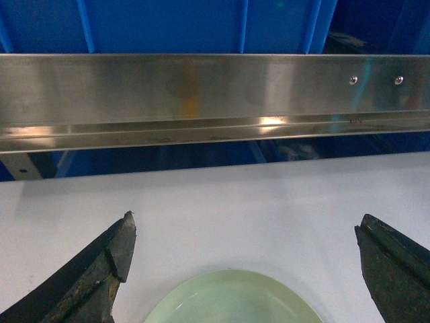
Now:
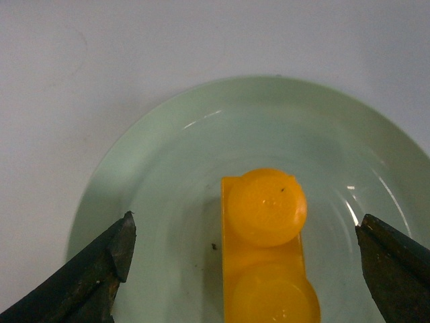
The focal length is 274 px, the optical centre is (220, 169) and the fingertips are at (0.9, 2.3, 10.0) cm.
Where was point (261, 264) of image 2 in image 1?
out of view
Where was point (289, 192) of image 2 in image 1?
out of view
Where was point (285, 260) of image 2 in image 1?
out of view
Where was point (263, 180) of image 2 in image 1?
out of view
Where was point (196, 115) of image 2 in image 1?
[183, 298]
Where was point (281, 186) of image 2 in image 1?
out of view
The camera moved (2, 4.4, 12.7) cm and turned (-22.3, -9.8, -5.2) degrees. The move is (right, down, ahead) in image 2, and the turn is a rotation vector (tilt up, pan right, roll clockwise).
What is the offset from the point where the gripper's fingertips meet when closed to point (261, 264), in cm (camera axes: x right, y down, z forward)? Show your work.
Same point in image 1: out of view, so can't triangulate
Estimated depth ≈ 9.2 cm
Right of the camera = (x − centre x) × depth / focal length = (261 − 220) × 9.2 / 274 = 1.4 cm
Down from the camera = (y − centre y) × depth / focal length = (264 − 169) × 9.2 / 274 = 3.2 cm
From the fingertips = (right, down, depth) − fingertips = (1.4, 3.2, 9.2) − (0.9, 2.3, 10.0) = (0.5, 0.9, -0.8) cm
Between the fingers? yes
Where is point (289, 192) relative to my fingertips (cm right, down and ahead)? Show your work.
Same point in image 1: out of view, so can't triangulate
Estimated depth ≈ 9.2 cm
Right of the camera = (x − centre x) × depth / focal length = (289 − 220) × 9.2 / 274 = 2.3 cm
Down from the camera = (y − centre y) × depth / focal length = (192 − 169) × 9.2 / 274 = 0.8 cm
From the fingertips = (right, down, depth) − fingertips = (2.3, 0.8, 9.2) − (0.9, 2.3, 10.0) = (1.4, -1.5, -0.8) cm
Between the fingers? maybe
